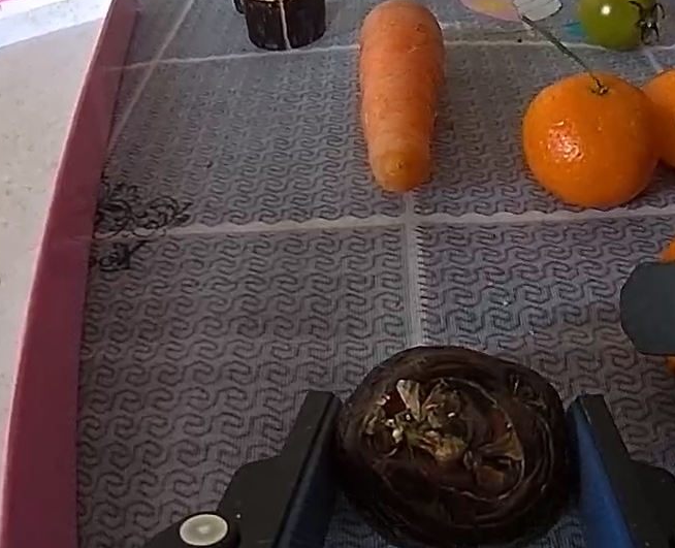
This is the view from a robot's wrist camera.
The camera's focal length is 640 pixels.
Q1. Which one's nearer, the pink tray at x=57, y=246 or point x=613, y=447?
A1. Closer: point x=613, y=447

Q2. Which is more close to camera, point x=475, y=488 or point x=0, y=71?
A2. It looks like point x=475, y=488 is nearer.

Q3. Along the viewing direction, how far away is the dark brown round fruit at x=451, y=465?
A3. 0.098 meters.

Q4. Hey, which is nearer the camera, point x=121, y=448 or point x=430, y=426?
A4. Closer: point x=430, y=426

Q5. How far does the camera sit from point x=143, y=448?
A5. It's about 0.131 meters away.

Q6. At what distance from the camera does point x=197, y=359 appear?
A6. Approximately 0.147 meters.

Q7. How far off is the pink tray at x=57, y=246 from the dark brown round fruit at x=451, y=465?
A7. ~0.107 meters

